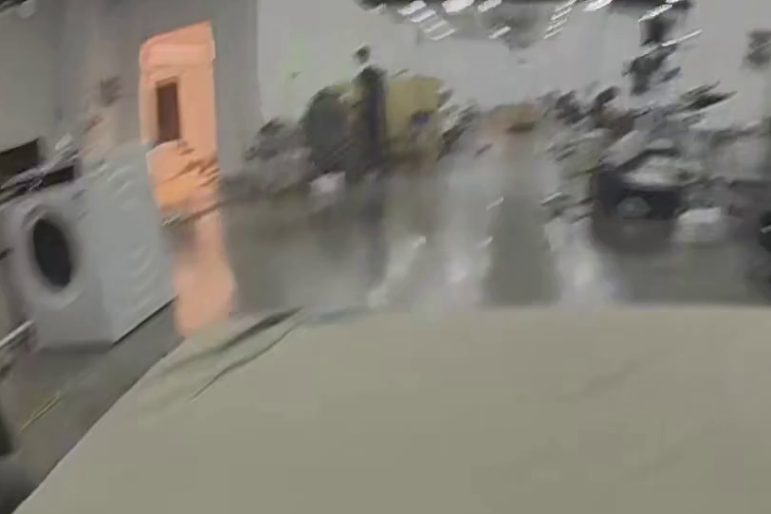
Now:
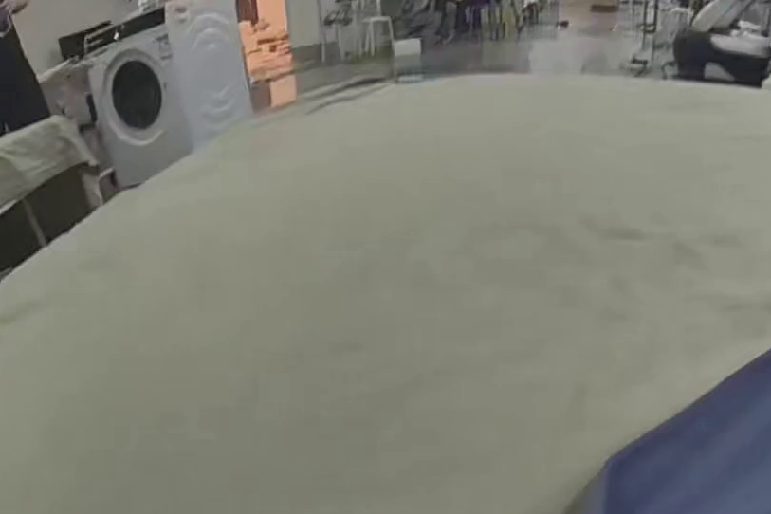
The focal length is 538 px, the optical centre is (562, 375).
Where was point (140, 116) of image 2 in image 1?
[57, 272]
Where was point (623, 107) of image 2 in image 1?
[538, 398]
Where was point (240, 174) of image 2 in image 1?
out of view
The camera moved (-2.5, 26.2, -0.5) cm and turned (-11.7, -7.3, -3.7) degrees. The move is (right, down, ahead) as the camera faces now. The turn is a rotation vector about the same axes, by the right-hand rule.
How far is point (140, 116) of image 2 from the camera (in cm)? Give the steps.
Same point in image 1: (57, 272)
Lens distortion: too large to triangulate
Depth ≈ 184.0 cm
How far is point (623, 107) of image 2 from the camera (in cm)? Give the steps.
Same point in image 1: (538, 398)
Lens distortion: too large to triangulate
Depth ≈ 68.8 cm
